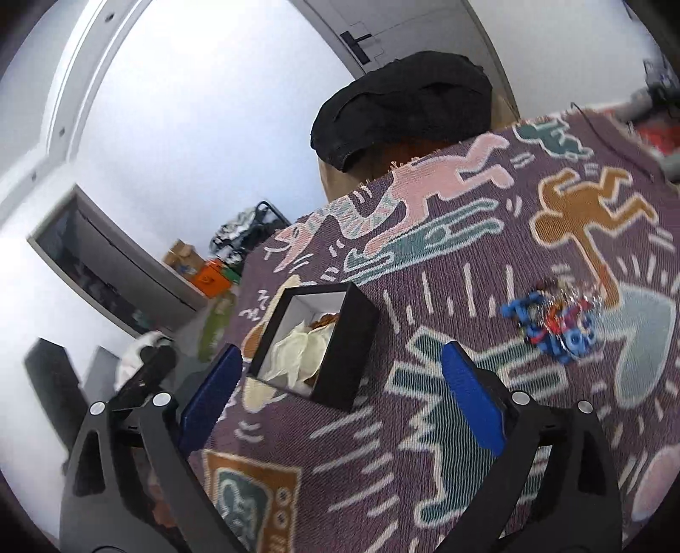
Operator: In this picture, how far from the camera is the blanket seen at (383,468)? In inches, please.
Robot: 6.8 inches
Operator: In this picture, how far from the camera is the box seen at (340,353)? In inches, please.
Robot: 8.8 inches
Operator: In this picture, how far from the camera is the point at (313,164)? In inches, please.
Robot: 65.6 inches
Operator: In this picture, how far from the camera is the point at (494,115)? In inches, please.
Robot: 16.6 inches
